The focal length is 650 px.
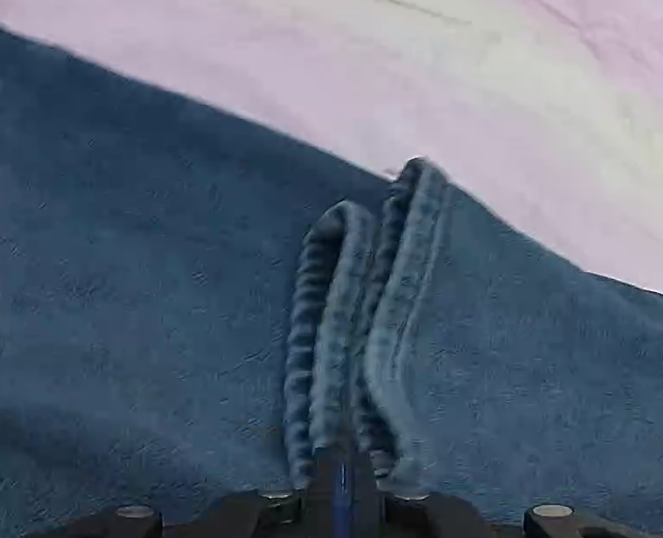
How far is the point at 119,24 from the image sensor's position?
347mm

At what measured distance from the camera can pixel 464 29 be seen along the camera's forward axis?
1.861 ft

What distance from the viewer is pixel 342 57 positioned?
1.442ft

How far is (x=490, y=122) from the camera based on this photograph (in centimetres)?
48.8

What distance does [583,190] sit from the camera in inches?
19.97

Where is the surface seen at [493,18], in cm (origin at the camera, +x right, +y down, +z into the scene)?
(16.3, -25.8, 61.8)

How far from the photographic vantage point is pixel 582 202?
493 millimetres

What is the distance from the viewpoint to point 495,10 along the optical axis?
63.5 centimetres

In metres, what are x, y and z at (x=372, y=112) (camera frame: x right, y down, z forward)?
(0.026, -0.102, 0.415)

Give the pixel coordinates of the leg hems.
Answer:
[365,303]

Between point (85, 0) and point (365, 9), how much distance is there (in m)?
0.235

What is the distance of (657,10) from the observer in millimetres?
842
